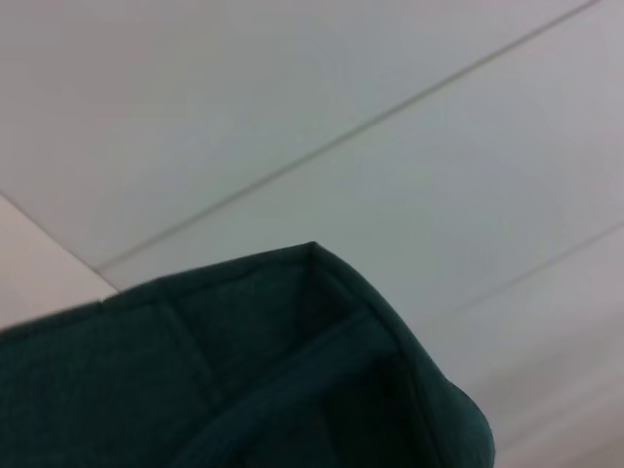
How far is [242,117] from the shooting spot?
0.448m

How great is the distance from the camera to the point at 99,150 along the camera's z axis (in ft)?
1.405

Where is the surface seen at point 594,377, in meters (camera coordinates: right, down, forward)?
(0.535, 0.262, 1.113)

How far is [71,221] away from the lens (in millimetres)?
464

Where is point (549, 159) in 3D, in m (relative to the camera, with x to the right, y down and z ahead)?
(0.246, -0.078, 0.604)

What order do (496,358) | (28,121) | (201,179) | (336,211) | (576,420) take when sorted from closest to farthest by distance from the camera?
1. (28,121)
2. (201,179)
3. (336,211)
4. (496,358)
5. (576,420)

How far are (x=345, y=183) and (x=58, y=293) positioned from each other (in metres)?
0.252

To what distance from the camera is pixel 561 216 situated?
0.684m

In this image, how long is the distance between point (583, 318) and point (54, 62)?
813 millimetres

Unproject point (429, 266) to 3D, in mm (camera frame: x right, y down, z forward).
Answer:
(138, 34, 663)

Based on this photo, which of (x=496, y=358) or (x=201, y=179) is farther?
(x=496, y=358)

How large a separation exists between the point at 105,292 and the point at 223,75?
0.219 m

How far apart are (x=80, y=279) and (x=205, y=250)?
10.6 centimetres

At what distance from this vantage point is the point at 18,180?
16.68 inches

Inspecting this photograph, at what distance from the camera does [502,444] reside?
3.918 feet

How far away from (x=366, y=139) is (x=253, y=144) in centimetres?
10.0

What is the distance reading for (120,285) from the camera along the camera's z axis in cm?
52.9

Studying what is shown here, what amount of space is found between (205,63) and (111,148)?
92 mm

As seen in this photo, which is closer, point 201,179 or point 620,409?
point 201,179

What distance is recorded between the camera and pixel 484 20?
464 millimetres

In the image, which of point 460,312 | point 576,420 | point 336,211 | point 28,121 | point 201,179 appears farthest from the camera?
point 576,420

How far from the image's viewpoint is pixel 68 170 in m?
0.431
